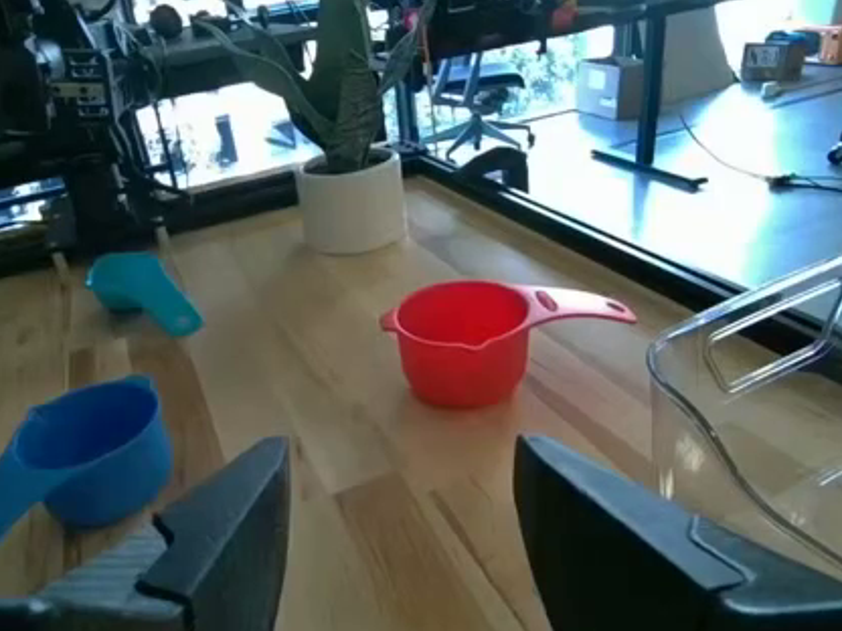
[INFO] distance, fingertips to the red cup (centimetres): 30.2
